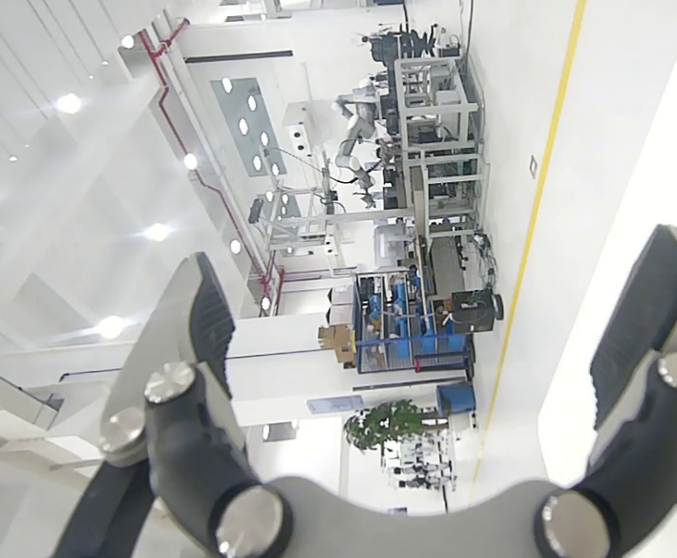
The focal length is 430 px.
straight-line distance point (493, 330) to point (398, 146) (feet):
7.0
point (85, 20) depth (from camera) (feet):
11.8
d(point (108, 206), point (375, 346)) (feet):
12.0
depth reading for point (493, 330) (feet):
14.1
point (167, 32)–point (306, 403) distance (feet):
17.1
point (167, 32) depth (feet):
17.7
excess range of point (375, 346) relative to point (398, 146) (feet):
5.7
